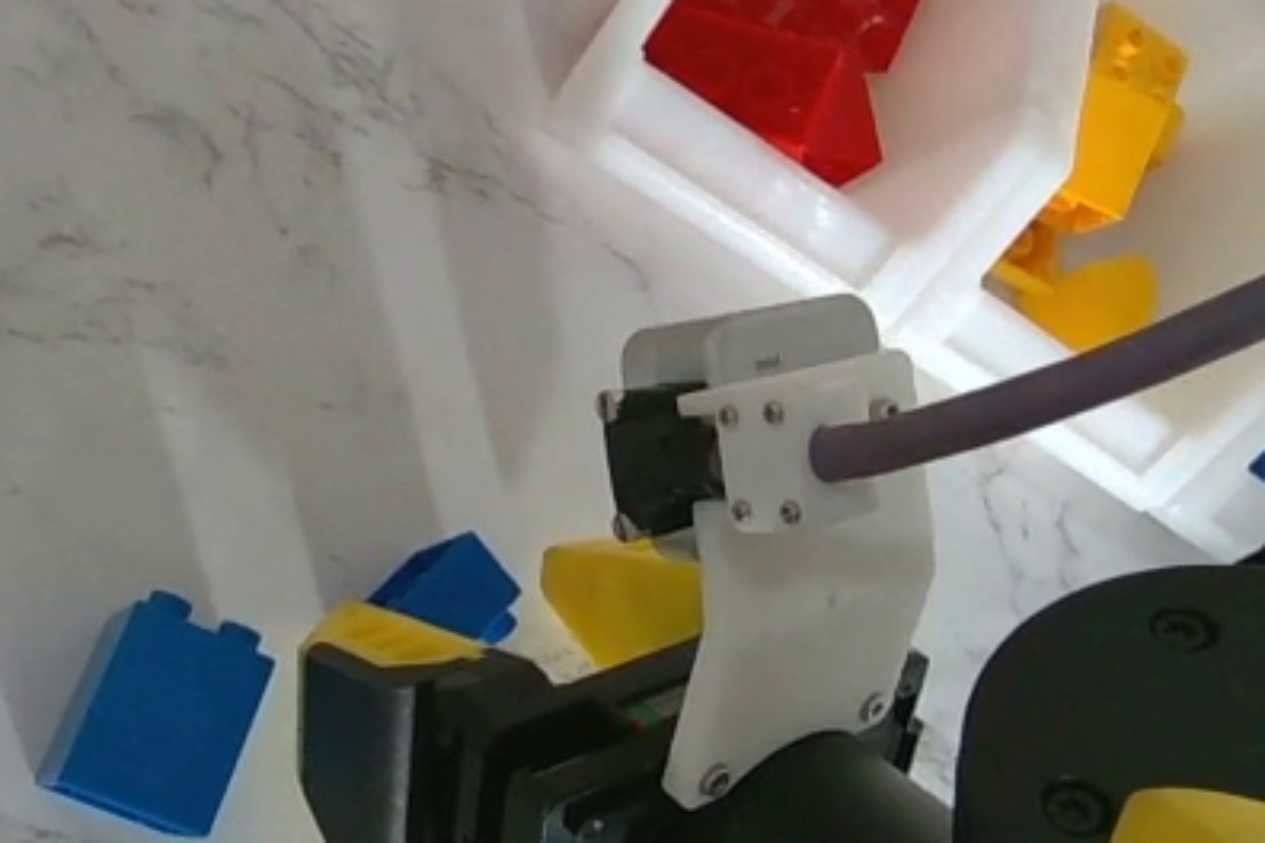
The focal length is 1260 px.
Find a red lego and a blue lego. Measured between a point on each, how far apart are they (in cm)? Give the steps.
Red lego: pixel (797, 87), depth ≈ 34.3 cm
Blue lego: pixel (164, 704), depth ≈ 24.7 cm
Difference in the image plane ≈ 21.3 cm
Depth difference = 34.3 - 24.7 = 9.6 cm
Straight-line distance = sqrt(difference in the image plane^2 + depth difference^2) = sqrt(21.3^2 + 9.6^2) = 23.4 cm
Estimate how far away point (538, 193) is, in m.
0.358
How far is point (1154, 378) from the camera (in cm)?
14.9
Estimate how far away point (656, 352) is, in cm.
19.8
